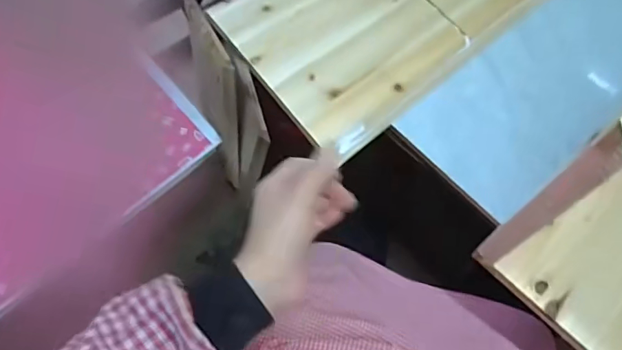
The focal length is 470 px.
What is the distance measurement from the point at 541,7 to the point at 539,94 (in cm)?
13.4

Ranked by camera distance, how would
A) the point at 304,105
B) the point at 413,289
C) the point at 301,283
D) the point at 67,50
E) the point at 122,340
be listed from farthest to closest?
the point at 67,50 > the point at 413,289 > the point at 304,105 > the point at 301,283 > the point at 122,340

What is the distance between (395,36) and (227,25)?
178 millimetres

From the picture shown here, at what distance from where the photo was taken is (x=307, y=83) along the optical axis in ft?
1.568

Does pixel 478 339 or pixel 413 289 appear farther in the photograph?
pixel 413 289

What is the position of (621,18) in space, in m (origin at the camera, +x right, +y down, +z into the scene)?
(0.355, -0.178, 0.497)

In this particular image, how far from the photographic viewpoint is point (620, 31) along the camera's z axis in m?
0.487

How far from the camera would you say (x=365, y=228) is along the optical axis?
631 mm

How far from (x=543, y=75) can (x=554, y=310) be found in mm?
244

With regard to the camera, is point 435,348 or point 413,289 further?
point 413,289

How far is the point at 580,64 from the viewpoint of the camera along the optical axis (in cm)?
47.4

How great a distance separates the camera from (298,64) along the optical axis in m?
0.487

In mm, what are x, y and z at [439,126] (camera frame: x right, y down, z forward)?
(132, -50, 469)

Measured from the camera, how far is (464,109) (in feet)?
1.549

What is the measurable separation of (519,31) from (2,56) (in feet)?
3.092

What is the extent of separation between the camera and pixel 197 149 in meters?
0.784

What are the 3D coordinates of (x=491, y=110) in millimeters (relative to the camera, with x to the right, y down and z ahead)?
(187, -66, 467)

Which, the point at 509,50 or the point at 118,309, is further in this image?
the point at 509,50

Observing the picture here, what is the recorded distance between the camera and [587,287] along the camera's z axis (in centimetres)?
38.0

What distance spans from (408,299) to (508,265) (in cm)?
22.2

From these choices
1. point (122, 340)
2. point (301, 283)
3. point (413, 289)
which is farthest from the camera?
point (413, 289)

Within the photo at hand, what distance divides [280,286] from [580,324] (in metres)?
0.247

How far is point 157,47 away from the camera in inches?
46.67
